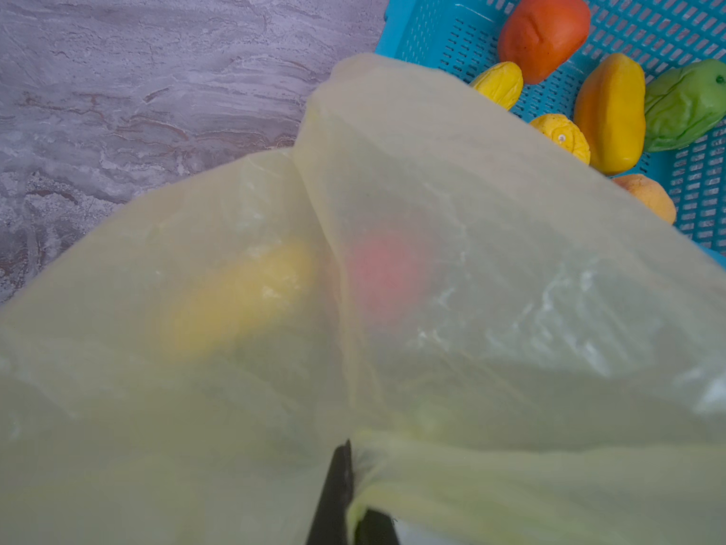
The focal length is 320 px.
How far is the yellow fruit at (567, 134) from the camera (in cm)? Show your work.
Real size ~ 4.8 cm
Opposite edges: (541, 115), (590, 151)
Size in the image = sqrt((590 - 541)**2 + (151 - 115)**2) = 61 px
Depth = focal length * real size / size in the image = 320 * 4.8 / 61 = 25.2 cm
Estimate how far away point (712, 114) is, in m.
0.292
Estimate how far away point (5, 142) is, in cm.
26.8
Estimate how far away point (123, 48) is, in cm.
29.5
